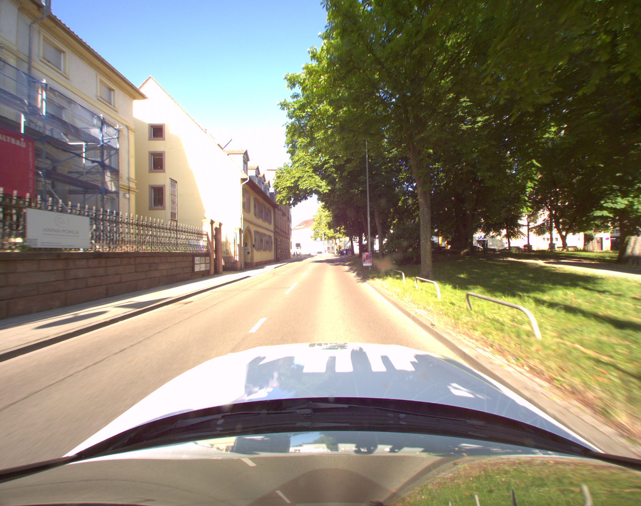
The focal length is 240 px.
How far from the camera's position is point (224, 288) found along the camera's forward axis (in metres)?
10.4

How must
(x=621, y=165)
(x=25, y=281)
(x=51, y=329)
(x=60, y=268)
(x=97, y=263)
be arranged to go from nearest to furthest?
(x=51, y=329) → (x=25, y=281) → (x=60, y=268) → (x=97, y=263) → (x=621, y=165)

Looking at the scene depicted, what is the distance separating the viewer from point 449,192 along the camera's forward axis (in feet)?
63.6

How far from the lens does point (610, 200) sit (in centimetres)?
1042

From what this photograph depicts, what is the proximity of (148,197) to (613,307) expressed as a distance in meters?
26.4

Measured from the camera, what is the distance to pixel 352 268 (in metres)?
19.3

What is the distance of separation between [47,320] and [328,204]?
23.7 metres

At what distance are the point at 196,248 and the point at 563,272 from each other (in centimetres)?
1698

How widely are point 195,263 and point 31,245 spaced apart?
7.47 m

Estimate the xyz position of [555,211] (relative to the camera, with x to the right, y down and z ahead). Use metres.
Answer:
(24.81, -4.25, 25.82)

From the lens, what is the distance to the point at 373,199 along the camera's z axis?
1879cm

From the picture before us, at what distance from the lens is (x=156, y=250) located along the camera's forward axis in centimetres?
1030

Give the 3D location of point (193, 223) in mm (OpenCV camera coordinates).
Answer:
(-11156, -2325, 20262)

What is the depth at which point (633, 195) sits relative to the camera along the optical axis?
1004cm

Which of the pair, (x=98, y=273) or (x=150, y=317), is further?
(x=98, y=273)

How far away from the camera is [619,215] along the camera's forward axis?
11.2 metres

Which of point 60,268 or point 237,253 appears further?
point 237,253

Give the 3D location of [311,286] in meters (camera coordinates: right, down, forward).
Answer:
(-0.58, 1.44, 10.09)

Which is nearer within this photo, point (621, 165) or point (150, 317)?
point (150, 317)

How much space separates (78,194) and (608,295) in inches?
669

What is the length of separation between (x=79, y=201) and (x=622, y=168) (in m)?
22.1

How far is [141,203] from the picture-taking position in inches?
795

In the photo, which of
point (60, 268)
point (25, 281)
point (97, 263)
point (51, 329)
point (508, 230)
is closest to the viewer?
point (51, 329)
